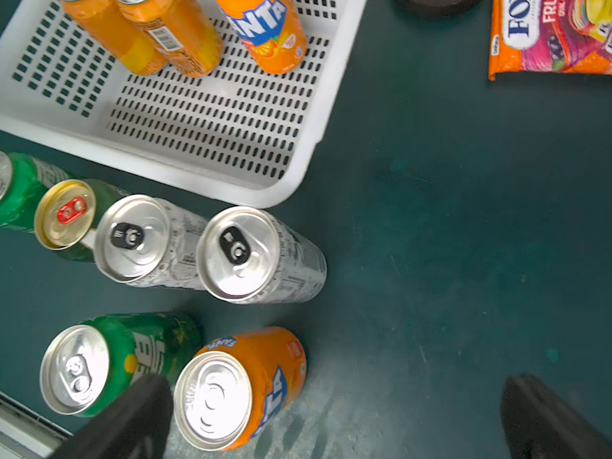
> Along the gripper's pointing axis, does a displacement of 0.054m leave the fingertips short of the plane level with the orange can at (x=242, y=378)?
yes
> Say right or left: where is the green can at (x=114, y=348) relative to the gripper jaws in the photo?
left
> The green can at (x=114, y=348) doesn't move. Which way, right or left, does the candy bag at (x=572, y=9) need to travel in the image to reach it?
left
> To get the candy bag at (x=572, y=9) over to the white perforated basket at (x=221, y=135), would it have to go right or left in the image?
left
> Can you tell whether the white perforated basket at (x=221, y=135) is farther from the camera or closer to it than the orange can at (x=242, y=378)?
farther
